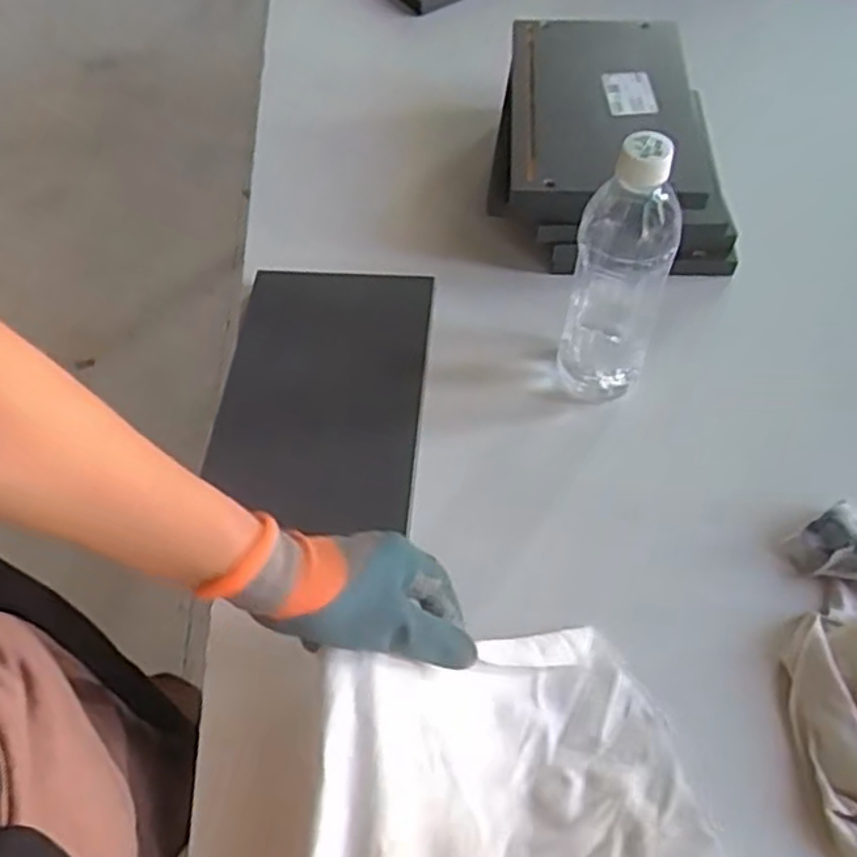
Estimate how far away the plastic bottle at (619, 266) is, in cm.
55.9
